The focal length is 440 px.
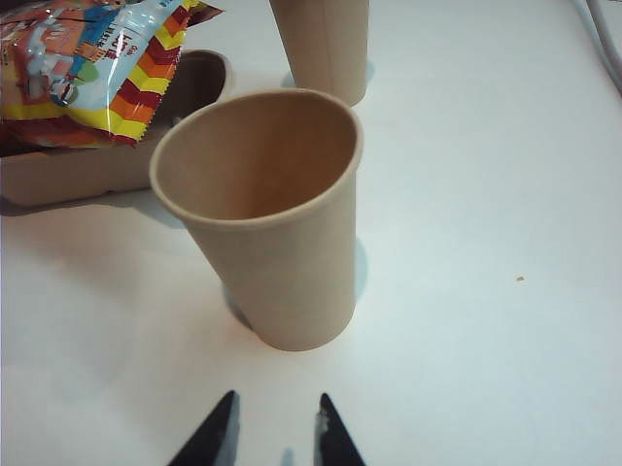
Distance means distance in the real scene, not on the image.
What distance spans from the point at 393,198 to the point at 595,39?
0.24 m

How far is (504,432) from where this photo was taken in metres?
0.16

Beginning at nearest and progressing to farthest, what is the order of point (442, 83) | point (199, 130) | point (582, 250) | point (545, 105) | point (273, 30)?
1. point (199, 130)
2. point (582, 250)
3. point (545, 105)
4. point (442, 83)
5. point (273, 30)

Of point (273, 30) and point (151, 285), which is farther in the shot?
point (273, 30)

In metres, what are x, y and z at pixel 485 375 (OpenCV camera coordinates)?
(0.068, 0.058, 0.179)

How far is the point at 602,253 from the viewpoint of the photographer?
0.696ft

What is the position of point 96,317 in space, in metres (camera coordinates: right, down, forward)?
(-0.113, 0.044, 0.229)

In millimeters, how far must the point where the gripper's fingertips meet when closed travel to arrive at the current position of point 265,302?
71

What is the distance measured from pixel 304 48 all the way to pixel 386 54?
115mm

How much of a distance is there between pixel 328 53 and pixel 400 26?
0.16 m

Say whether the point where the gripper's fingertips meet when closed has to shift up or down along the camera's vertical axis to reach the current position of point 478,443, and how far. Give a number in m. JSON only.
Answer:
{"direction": "down", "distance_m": 0.040}

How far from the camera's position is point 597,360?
0.18m

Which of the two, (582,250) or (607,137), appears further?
(607,137)

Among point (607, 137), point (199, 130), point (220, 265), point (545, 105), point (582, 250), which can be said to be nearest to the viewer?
point (220, 265)

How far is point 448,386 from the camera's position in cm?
17.8

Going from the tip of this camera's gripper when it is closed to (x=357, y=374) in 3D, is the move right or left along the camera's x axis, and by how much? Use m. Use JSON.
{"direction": "right", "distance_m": 0.026}

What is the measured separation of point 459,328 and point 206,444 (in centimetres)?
14.3

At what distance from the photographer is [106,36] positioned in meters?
0.22

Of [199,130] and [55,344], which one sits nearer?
[199,130]

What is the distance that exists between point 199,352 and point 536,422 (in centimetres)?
14.3

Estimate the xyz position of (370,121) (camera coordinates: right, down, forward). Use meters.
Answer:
(0.039, -0.079, 0.319)

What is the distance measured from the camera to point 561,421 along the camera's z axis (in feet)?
0.54

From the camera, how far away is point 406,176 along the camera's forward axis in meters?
0.27

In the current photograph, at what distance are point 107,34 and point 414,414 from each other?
0.747 ft

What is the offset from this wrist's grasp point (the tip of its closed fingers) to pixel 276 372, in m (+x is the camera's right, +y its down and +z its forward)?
(-0.009, 0.024, 0.098)

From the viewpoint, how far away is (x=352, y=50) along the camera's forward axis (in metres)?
0.30

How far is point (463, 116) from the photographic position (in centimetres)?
30.6
